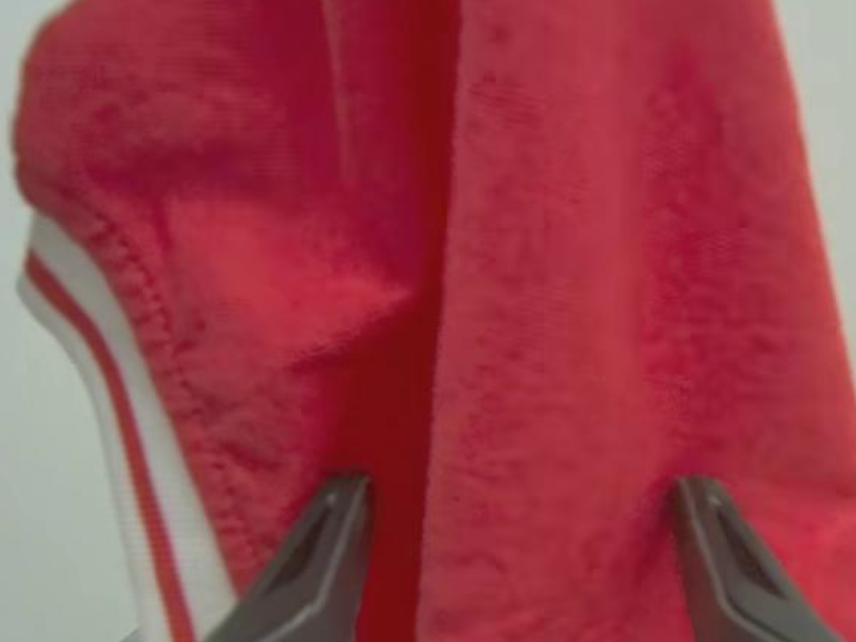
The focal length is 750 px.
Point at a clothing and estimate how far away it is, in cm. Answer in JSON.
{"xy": [526, 268], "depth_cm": 9.8}
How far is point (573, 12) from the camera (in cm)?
9.7
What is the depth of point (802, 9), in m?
0.602
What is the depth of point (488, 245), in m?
0.097
